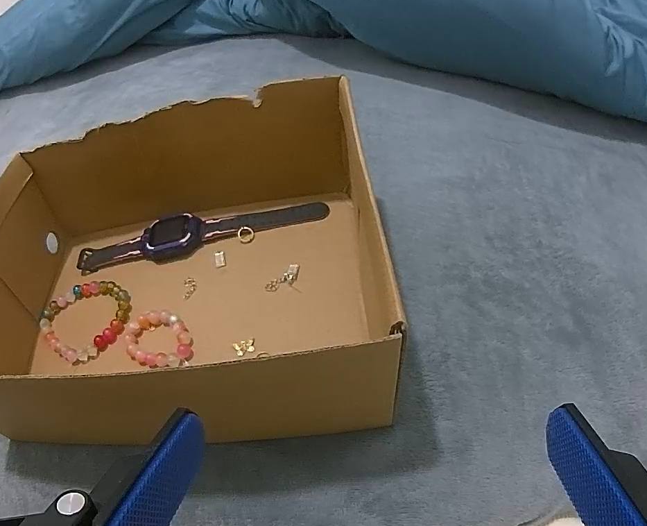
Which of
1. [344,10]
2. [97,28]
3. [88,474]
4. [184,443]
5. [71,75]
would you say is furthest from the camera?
[71,75]

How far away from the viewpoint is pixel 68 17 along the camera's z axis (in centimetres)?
58.6

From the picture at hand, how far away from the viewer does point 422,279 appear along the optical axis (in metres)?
0.300

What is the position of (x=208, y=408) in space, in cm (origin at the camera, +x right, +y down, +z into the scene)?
(-5.6, 6.8, 19.0)

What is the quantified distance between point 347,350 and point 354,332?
0.429ft

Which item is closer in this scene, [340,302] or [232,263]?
[340,302]

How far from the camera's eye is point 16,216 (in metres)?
0.313

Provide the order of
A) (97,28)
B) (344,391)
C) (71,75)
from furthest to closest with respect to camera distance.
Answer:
(71,75) > (97,28) > (344,391)

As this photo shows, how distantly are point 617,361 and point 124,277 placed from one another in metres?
0.394

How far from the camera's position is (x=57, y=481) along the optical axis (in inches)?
8.78

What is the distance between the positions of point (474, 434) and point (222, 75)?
0.562 metres

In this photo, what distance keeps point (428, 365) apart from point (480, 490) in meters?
0.085

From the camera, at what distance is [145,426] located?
0.208 m

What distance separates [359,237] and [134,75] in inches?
22.24

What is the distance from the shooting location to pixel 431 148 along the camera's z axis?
1.291ft

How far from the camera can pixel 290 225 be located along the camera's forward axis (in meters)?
0.356

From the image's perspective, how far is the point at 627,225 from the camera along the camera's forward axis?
1.016 ft

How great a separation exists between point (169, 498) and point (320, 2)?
55.1cm

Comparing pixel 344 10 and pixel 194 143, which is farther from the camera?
pixel 344 10

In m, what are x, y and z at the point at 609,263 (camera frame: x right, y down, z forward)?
(0.228, -0.004, 0.289)

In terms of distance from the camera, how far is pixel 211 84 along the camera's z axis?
555 millimetres

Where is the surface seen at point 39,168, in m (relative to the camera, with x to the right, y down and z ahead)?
(-0.267, -0.091, 0.328)

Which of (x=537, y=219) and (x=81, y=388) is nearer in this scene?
(x=81, y=388)
